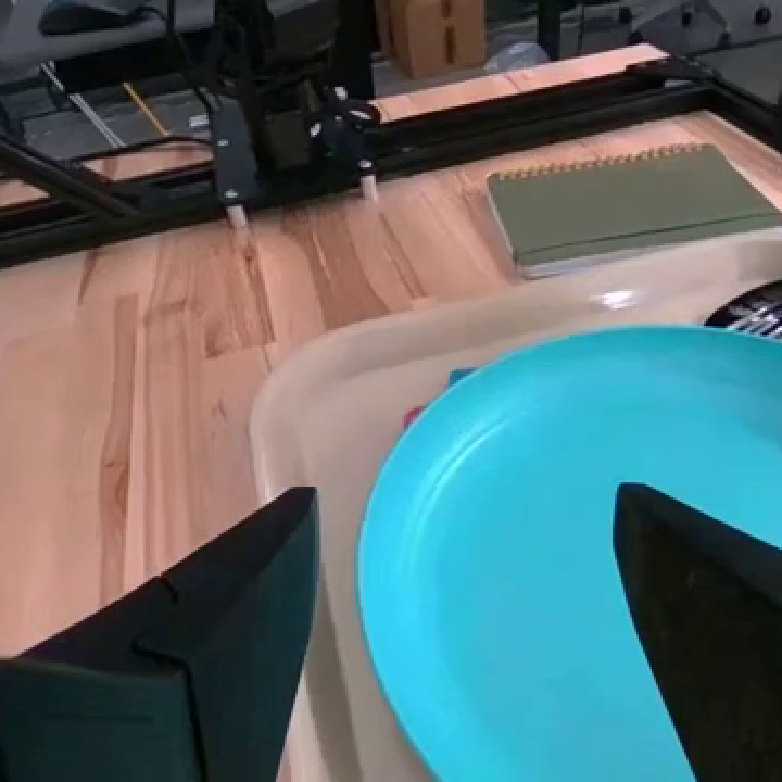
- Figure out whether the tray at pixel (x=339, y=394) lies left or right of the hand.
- left
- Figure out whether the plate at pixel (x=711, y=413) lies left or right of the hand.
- right
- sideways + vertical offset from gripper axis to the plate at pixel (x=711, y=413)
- right: 131 millimeters; down: 70 millimeters
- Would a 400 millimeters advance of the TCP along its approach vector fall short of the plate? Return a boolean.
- false
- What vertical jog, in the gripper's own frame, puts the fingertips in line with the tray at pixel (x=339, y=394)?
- down: 79 millimeters
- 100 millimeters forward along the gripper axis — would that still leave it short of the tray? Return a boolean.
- true
